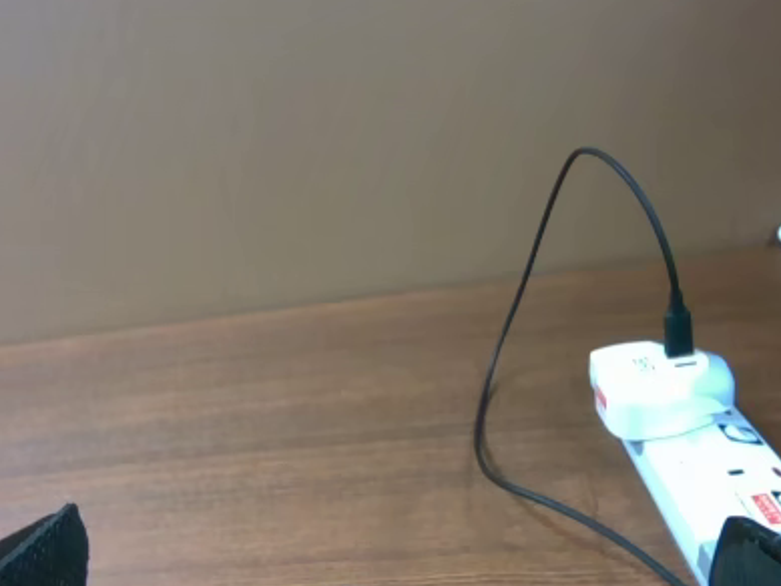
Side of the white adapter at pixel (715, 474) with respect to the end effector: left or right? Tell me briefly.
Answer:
The answer is right.
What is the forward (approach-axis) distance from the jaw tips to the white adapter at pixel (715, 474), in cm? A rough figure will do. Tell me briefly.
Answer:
Estimated 18 cm.
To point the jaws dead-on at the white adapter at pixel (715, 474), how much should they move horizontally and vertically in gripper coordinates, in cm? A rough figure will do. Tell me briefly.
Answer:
Move 15 cm right and 13 cm down.
